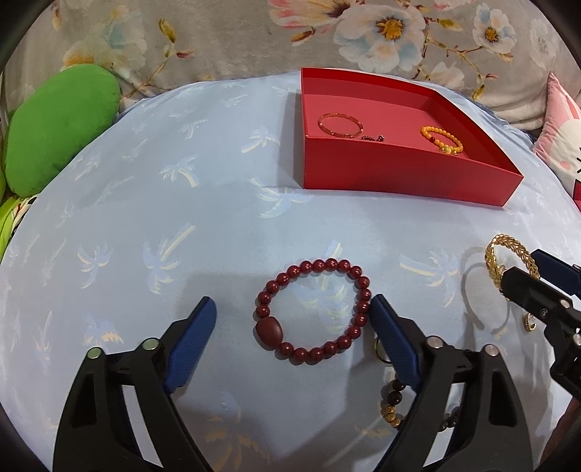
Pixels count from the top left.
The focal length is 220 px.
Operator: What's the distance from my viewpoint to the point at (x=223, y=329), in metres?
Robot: 0.109 m.
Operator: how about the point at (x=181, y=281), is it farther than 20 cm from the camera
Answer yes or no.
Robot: No.
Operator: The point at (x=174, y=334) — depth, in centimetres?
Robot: 7.4 cm.
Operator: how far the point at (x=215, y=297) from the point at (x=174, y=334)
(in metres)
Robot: 0.046 m.
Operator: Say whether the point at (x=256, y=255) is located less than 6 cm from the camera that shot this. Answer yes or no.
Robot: No.
